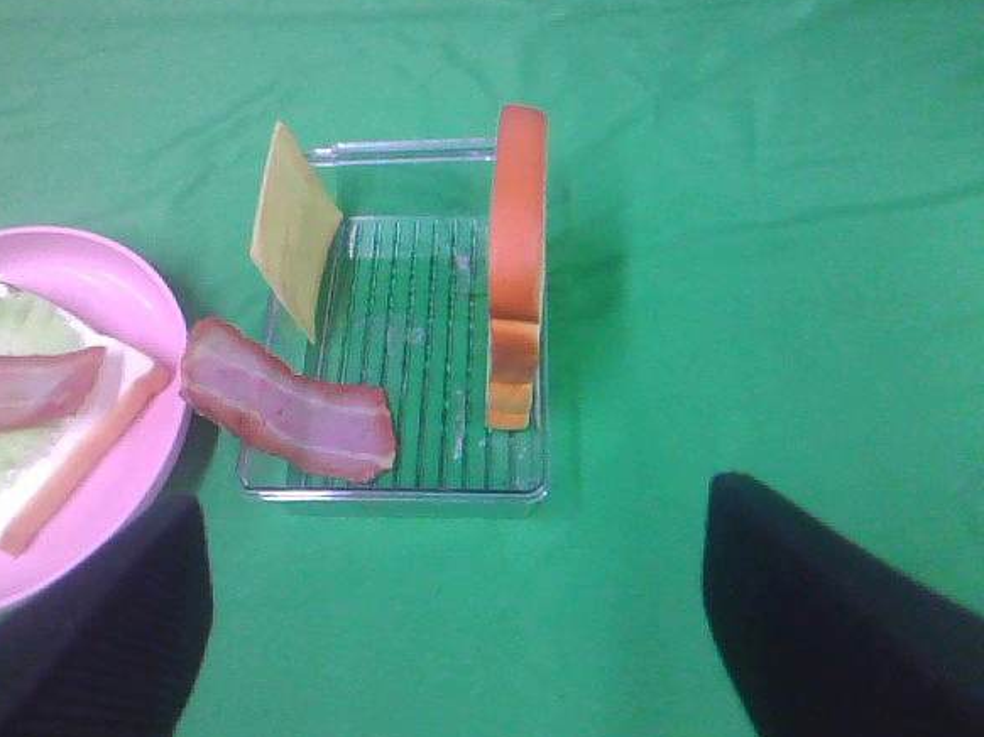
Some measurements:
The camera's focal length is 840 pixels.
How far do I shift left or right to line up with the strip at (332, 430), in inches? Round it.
2 in to the left
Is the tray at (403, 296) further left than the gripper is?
Yep
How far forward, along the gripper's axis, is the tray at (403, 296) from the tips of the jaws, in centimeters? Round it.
32 cm
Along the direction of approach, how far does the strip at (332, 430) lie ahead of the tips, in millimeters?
245 mm
